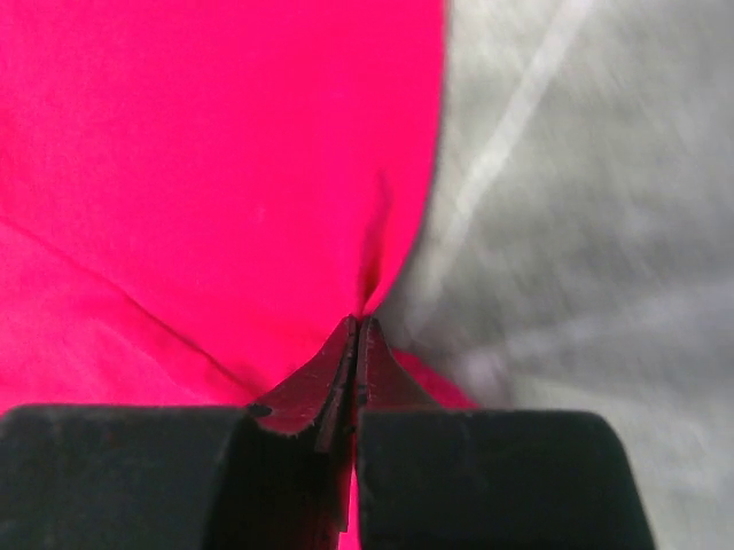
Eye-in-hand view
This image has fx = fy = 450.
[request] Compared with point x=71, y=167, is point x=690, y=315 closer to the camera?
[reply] yes
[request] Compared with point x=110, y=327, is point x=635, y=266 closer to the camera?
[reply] yes
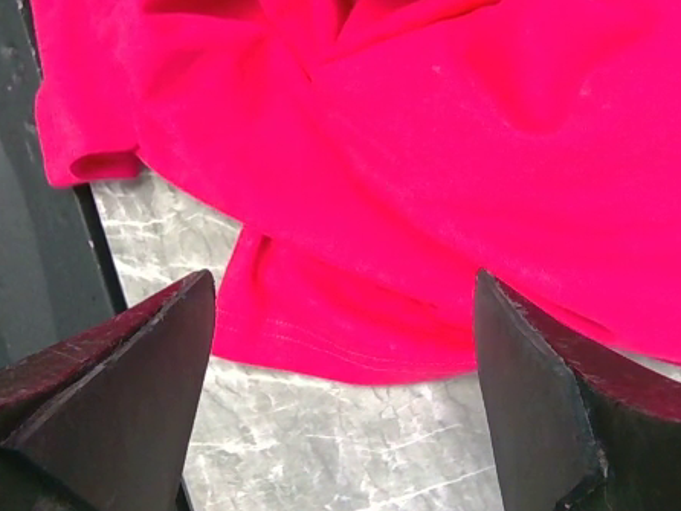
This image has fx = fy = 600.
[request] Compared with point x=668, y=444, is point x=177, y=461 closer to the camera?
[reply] no
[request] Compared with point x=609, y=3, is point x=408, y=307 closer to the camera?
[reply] no
